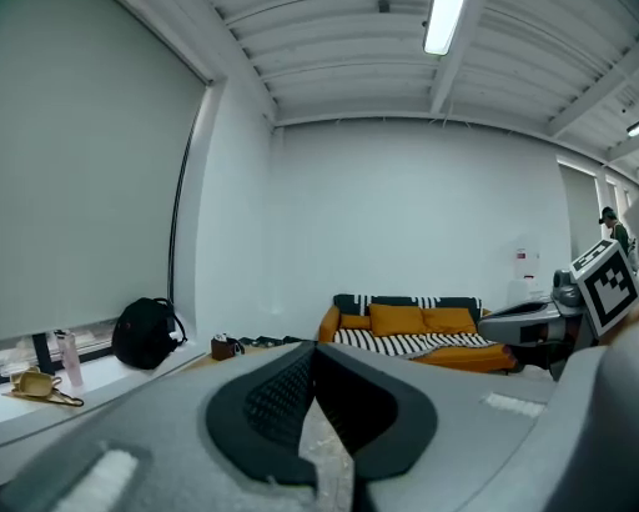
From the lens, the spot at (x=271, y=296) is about 84.0 in away.
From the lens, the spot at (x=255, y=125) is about 67.3 in away.
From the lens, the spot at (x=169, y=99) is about 35.0 in away.
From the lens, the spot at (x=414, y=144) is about 73.4 in away.
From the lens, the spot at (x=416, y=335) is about 57.5 in away.
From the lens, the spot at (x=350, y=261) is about 78.3 in away.
